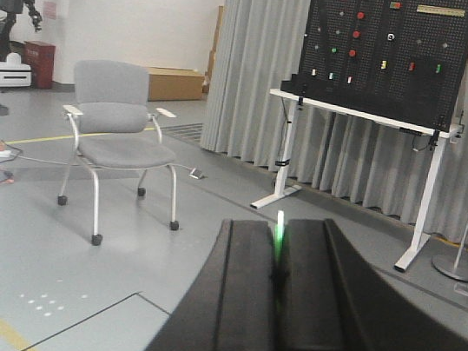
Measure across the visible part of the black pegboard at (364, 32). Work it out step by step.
True span ≈ 93.9 cm
Edges: (308, 18), (466, 58)
Span in the image = √((466 - 308)² + (58 - 18)²) = 163 px
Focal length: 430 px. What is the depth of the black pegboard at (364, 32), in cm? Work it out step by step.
Distance = focal length · true span / span in the image = 430 · 93.9 / 163 = 247.7 cm
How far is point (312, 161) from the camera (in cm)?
344.2
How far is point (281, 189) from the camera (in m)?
3.144
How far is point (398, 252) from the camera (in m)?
2.637
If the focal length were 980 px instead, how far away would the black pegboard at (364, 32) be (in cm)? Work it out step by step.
Distance = focal length · true span / span in the image = 980 · 93.9 / 163 = 564.6 cm
